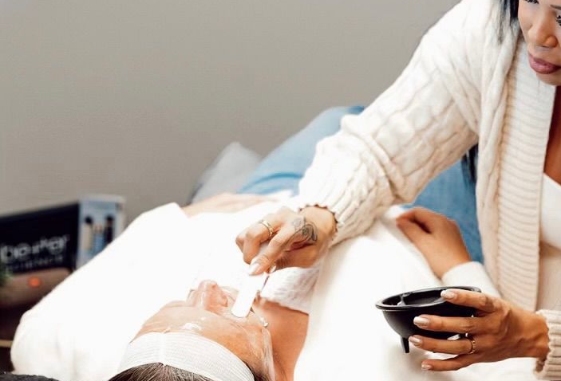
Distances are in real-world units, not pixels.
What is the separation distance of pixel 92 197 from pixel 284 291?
1.32 meters

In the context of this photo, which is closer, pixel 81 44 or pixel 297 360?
pixel 297 360

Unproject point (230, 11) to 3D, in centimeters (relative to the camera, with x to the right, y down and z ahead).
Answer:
(-15, -52, 273)

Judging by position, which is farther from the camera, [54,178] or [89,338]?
[54,178]

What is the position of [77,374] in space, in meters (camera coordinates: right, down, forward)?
(-0.34, 0.31, 1.59)

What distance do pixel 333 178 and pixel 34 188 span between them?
1553 millimetres

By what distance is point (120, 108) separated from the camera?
2860 mm

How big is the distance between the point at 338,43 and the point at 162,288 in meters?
1.24

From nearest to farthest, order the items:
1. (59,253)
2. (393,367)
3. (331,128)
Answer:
1. (393,367)
2. (331,128)
3. (59,253)

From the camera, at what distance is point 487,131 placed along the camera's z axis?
5.40 ft

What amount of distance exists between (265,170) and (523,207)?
0.77m

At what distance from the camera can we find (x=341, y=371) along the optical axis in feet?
4.76

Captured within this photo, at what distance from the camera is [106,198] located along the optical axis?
2772 mm

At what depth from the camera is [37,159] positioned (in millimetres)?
2940

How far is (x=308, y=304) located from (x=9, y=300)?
1308 mm

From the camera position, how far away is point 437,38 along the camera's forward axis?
1710 millimetres

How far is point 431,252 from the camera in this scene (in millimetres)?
1780

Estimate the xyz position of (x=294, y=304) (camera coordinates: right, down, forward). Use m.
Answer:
(0.02, 0.19, 1.60)

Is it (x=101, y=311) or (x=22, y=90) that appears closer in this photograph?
(x=101, y=311)

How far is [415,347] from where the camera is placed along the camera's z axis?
1464 mm

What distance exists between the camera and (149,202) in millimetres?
2945

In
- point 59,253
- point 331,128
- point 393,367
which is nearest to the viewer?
point 393,367

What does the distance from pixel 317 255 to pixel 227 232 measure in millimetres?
189
